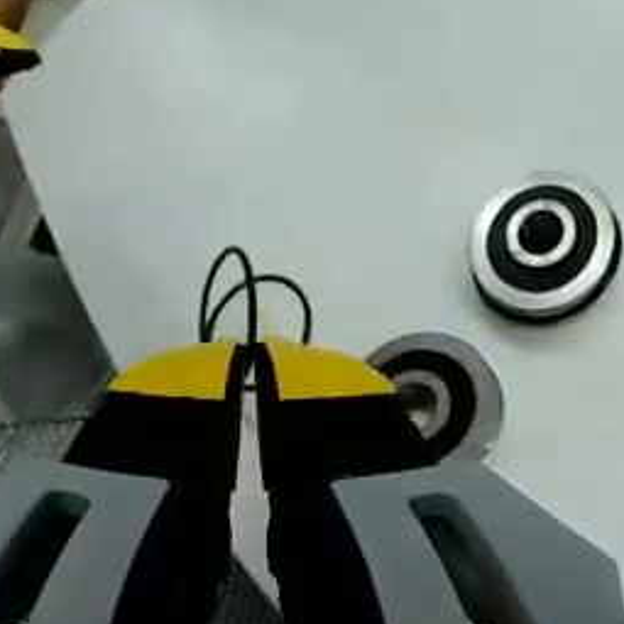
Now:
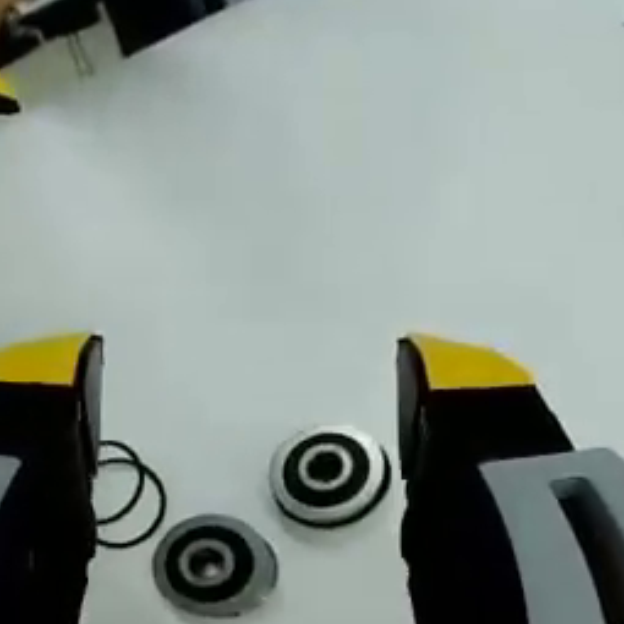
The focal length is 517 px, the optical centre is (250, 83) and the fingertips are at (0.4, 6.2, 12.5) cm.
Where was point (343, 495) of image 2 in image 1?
[568, 272]
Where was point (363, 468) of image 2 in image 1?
[588, 231]
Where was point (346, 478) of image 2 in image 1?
[569, 246]
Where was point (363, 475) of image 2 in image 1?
[589, 242]
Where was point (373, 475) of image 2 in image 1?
[602, 233]
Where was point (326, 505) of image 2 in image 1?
[548, 288]
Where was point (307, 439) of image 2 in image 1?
[510, 200]
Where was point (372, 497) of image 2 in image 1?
[606, 264]
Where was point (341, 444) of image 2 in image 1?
[557, 198]
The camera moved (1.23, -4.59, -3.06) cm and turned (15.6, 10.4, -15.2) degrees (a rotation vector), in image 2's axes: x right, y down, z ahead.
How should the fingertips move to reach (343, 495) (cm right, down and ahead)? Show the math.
Match in image 1: (568, 272)
Lens distortion: too large to triangulate
Depth ≈ 13.3 cm
Right of the camera ≈ 3.2 cm
Down from the camera ≈ 14.0 cm
From the fingertips = (right, down, depth) - fingertips = (3.2, 14.0, 13.3) - (0.4, 6.2, 12.5) = (2.8, 7.8, 0.8) cm
Would closing now pinch that exact spot? no
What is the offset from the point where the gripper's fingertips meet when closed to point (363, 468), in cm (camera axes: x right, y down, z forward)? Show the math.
Match in image 1: (588, 231)
Lens distortion: too large to triangulate
Depth ≈ 14.0 cm
Right of the camera ≈ 3.9 cm
Down from the camera ≈ 13.4 cm
From the fingertips = (right, down, depth) - fingertips = (3.9, 13.4, 14.0) - (0.4, 6.2, 12.5) = (3.5, 7.2, 1.5) cm
Would closing now pinch that exact spot? no
